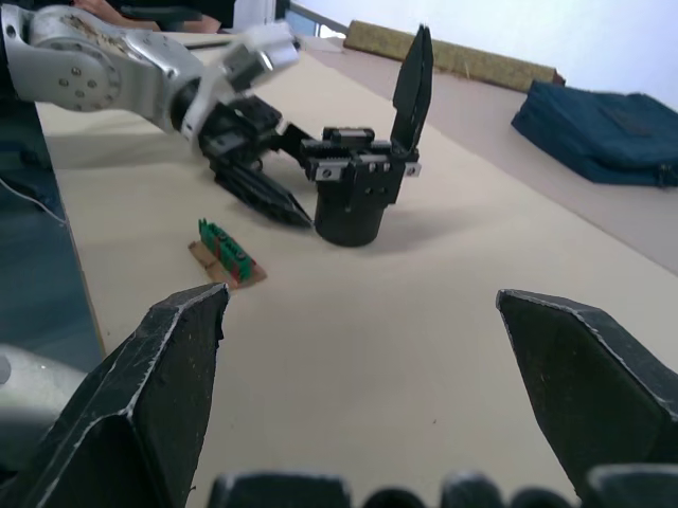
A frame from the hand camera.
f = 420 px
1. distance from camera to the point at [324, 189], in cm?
Around 26.6 cm.
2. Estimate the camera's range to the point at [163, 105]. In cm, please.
Around 30.9 cm.
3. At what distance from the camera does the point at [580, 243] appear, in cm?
Around 33.3 cm.
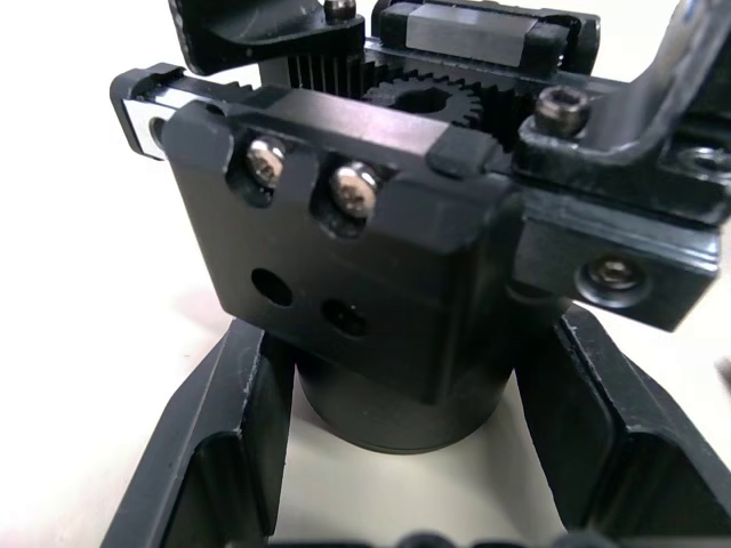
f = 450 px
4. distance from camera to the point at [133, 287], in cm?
Around 11.7 cm.
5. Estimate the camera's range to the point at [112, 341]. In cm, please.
Around 10.6 cm.
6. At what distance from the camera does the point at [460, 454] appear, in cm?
Around 8.7 cm.
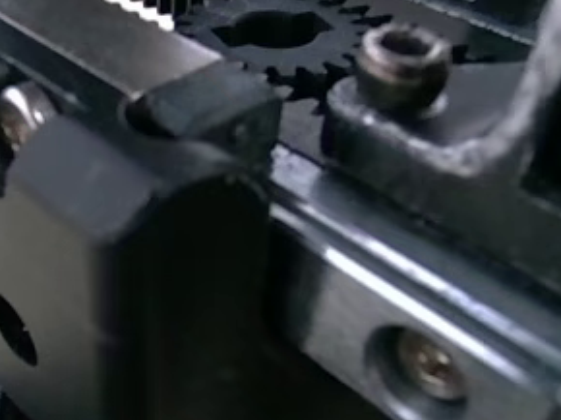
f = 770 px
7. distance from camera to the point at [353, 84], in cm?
Around 5.4 cm.
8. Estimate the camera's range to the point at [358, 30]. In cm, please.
Around 6.8 cm.
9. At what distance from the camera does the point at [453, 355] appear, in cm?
Around 5.0 cm.
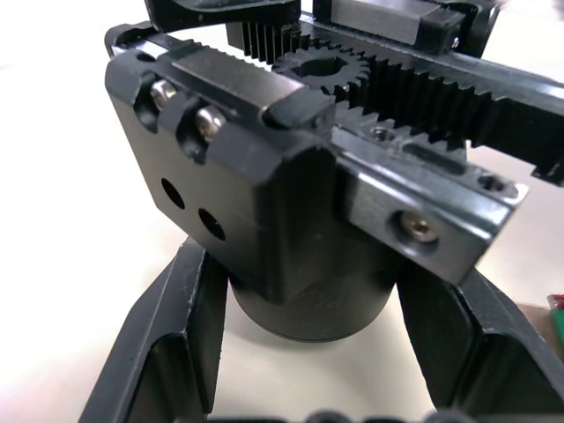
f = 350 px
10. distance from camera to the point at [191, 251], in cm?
Around 7.3 cm.
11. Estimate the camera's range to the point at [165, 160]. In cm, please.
Around 6.1 cm.
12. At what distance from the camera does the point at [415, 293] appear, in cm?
Around 7.9 cm.
